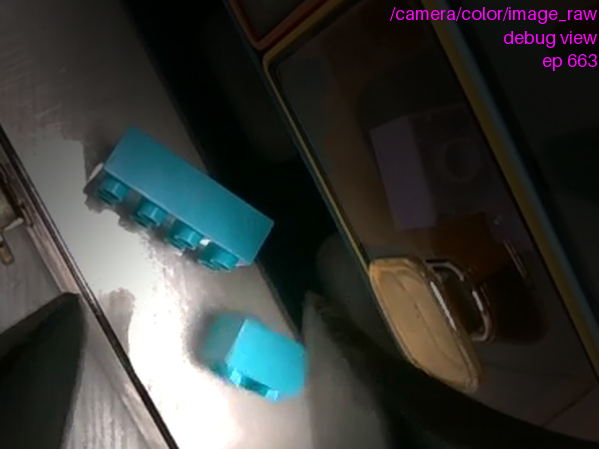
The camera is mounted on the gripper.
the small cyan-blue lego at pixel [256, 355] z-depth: 248 millimeters
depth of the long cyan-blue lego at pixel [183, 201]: 219 millimeters
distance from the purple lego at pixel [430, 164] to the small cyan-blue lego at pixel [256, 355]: 125 millimeters
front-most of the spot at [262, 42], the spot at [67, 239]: the spot at [262, 42]
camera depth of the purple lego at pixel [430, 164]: 152 millimeters
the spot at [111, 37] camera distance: 253 millimeters
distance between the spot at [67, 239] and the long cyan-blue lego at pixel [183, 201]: 55 millimeters
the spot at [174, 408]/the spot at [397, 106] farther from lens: the spot at [174, 408]
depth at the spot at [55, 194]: 238 millimeters
